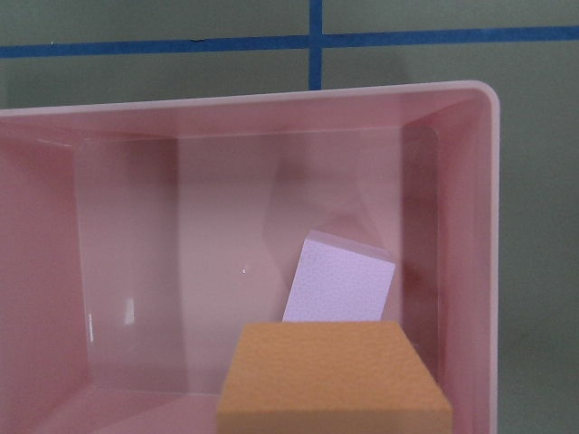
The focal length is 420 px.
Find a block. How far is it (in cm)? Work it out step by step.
Location: (353, 377)
Edge pixels: (226, 377), (431, 377)
Apparent size = 431 - 226 = 205 px
Physical size ≈ 4.7 cm
Depth = focal length × physical size / apparent size = 420 × 4.7 / 205 = 9.6 cm
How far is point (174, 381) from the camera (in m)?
0.364
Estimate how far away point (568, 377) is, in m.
0.321
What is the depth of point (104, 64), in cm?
34.9
